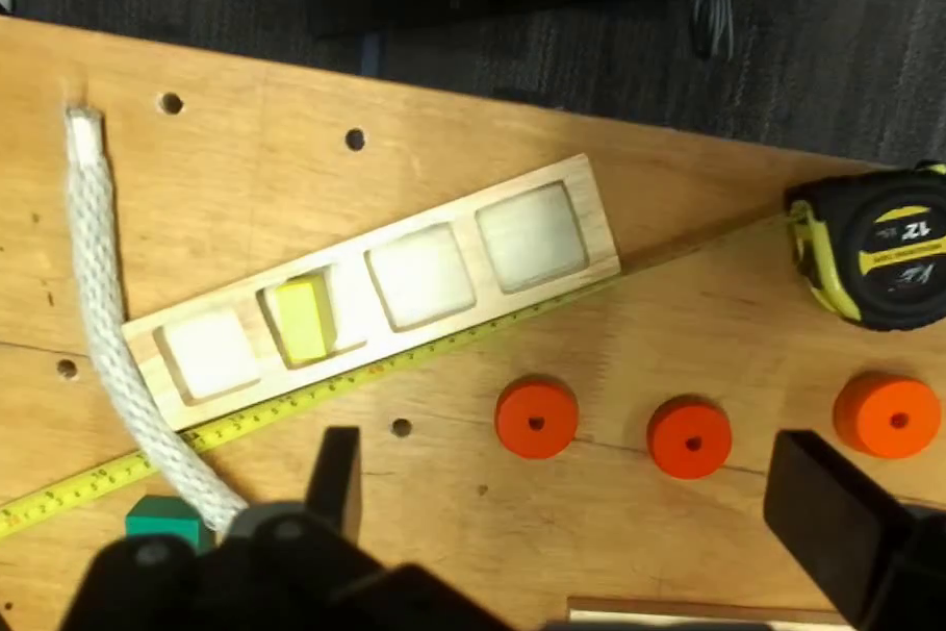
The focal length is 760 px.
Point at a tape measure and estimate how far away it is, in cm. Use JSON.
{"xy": [891, 238], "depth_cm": 29.2}
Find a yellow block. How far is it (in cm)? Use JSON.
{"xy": [303, 294], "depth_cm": 31.3}
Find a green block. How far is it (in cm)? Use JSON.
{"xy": [159, 514], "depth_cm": 34.8}
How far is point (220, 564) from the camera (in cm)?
11.4
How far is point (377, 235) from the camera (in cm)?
32.3
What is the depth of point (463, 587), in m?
0.375
